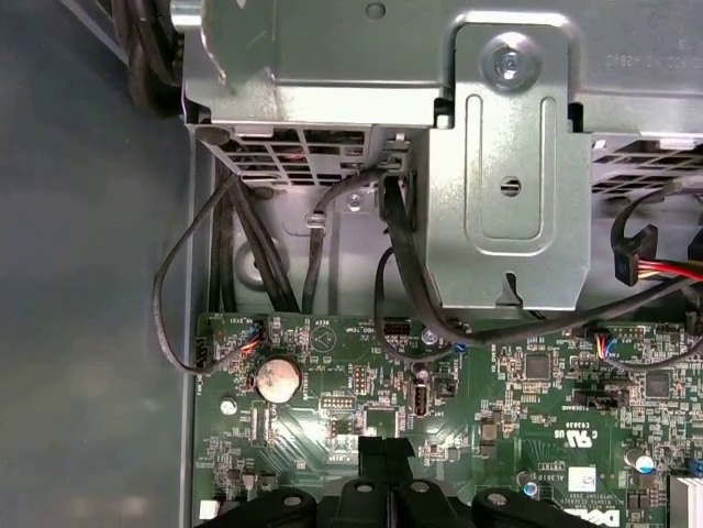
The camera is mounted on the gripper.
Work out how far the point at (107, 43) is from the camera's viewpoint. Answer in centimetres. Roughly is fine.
Approximately 13 cm
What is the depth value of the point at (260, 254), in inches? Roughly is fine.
Approximately 8 in
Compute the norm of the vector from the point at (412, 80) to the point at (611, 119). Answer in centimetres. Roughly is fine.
Approximately 6 cm
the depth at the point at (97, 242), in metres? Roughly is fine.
Approximately 0.13 m
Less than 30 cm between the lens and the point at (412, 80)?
Yep
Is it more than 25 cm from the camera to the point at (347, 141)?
Nope
